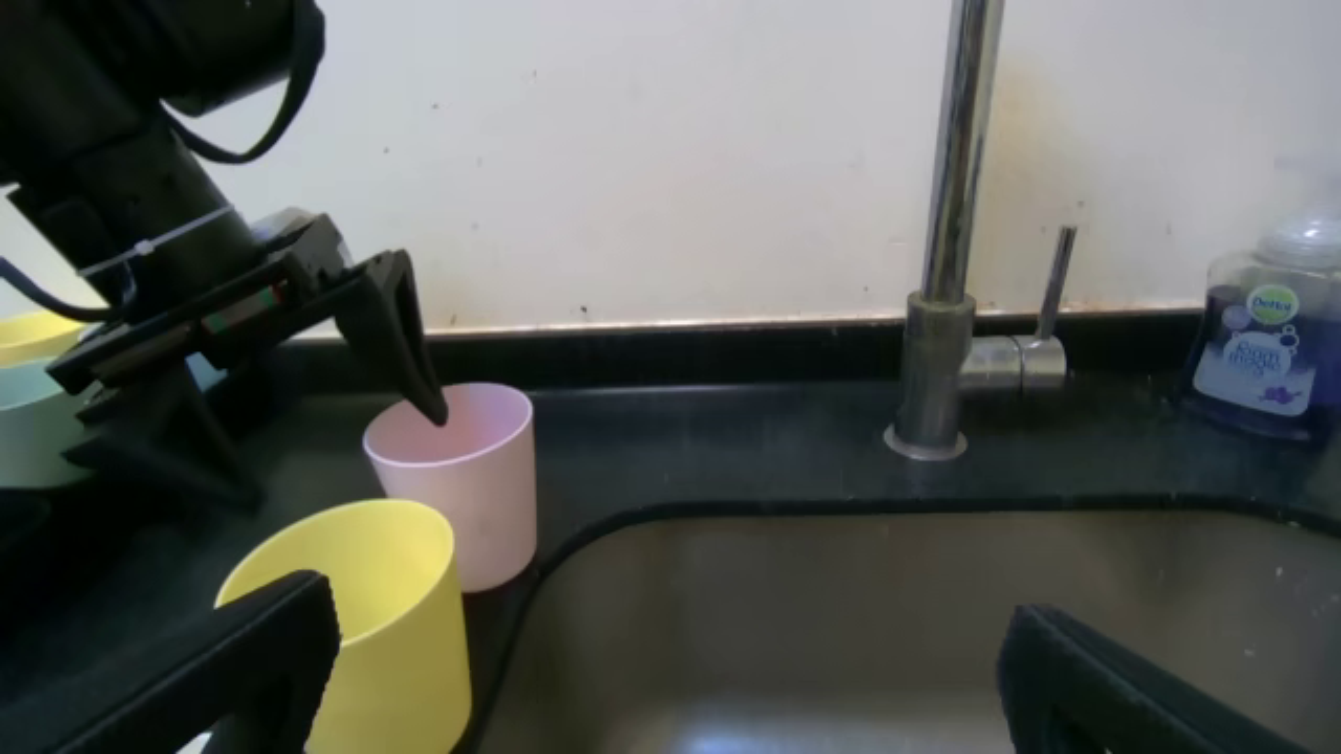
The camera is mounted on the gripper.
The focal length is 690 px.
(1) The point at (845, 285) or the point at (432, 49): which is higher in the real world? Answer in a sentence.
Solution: Of the point at (845, 285) and the point at (432, 49), the point at (432, 49) is higher.
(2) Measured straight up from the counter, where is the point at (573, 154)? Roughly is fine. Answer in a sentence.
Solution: Measured up from the counter, the point at (573, 154) is at 167 millimetres.
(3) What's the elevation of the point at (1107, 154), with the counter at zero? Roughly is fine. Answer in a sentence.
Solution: Measured up from the counter, the point at (1107, 154) is at 151 millimetres.
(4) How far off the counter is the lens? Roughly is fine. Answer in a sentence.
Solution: The lens's height over the counter is 240 millimetres.
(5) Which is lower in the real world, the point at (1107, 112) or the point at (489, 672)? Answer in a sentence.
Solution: The one that's lower is the point at (489, 672).
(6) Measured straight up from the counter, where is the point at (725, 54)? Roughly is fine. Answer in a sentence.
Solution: Measured up from the counter, the point at (725, 54) is at 221 millimetres.
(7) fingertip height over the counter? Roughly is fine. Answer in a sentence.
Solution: The tool tip's height over the counter is 167 millimetres.
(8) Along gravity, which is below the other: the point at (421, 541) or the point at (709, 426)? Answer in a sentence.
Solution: The one that's lower is the point at (709, 426).
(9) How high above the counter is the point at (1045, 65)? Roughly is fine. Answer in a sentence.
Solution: The point at (1045, 65) is 206 millimetres above the counter.
